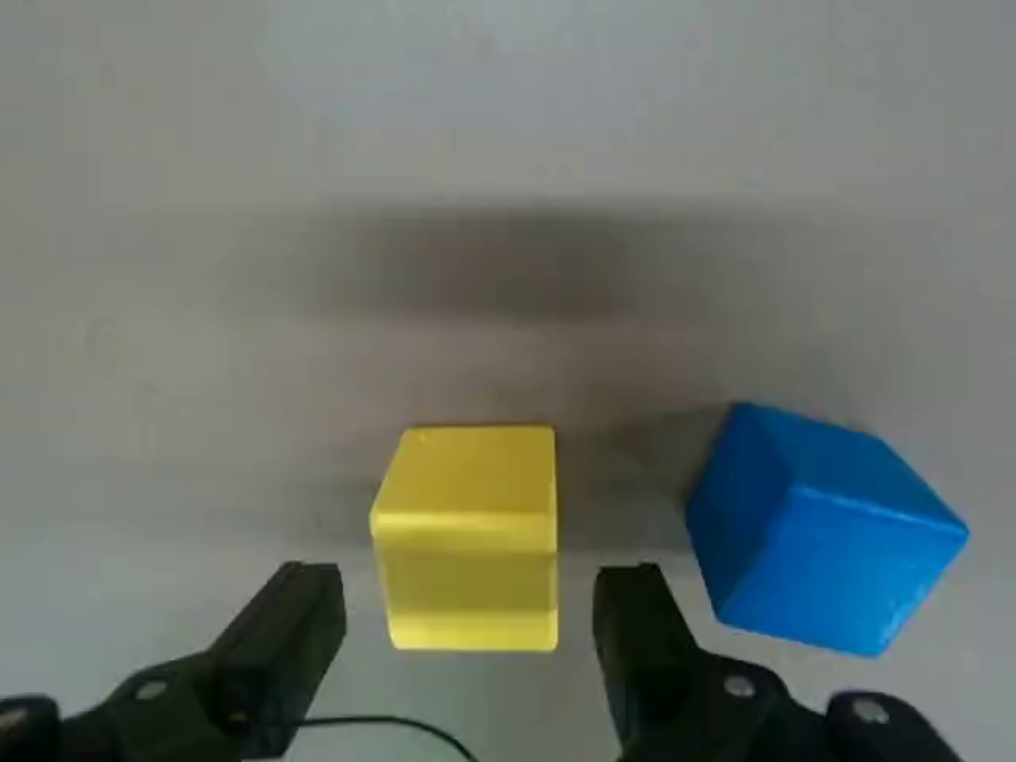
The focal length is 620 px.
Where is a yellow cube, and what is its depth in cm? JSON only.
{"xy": [473, 542], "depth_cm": 15.6}
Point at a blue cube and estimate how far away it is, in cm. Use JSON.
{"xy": [818, 532], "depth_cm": 15.3}
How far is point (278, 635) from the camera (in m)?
0.11
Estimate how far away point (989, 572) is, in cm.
21.5
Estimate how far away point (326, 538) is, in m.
0.22
